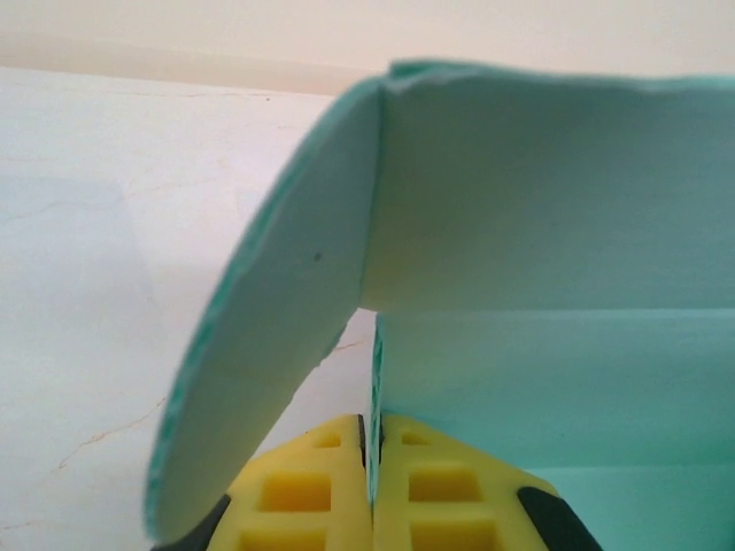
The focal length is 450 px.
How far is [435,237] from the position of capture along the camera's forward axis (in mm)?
79

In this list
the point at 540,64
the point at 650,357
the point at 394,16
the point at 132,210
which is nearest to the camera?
the point at 650,357

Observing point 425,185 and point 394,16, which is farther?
point 394,16

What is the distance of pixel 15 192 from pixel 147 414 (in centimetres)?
18.0

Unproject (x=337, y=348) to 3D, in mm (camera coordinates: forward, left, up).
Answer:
(215, 15, -35)

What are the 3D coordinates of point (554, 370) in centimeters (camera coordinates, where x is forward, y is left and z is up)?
(11.4, -4.7, -2.4)

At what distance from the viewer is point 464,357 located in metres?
0.11

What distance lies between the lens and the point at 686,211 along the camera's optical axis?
79 mm

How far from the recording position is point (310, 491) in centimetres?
7.2

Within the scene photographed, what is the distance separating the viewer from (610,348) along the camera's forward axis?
109mm

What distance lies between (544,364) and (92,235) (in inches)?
9.51

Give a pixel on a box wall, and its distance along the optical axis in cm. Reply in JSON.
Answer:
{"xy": [551, 253], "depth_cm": 8.4}

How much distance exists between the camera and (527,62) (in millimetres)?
406

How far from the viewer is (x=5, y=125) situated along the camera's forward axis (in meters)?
0.31

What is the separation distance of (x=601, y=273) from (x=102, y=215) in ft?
0.87

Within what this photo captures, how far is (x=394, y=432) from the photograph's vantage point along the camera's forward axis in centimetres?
8.4

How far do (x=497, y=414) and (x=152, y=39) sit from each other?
419 millimetres

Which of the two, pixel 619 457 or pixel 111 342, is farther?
pixel 111 342
